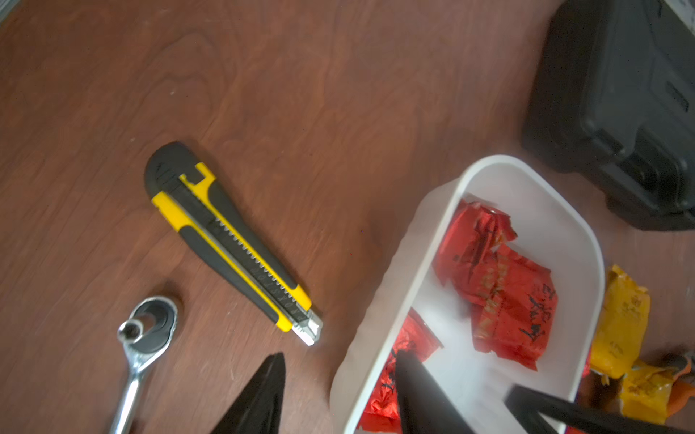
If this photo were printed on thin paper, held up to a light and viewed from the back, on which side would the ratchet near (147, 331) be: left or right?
right
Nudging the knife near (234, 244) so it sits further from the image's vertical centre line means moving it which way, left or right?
left
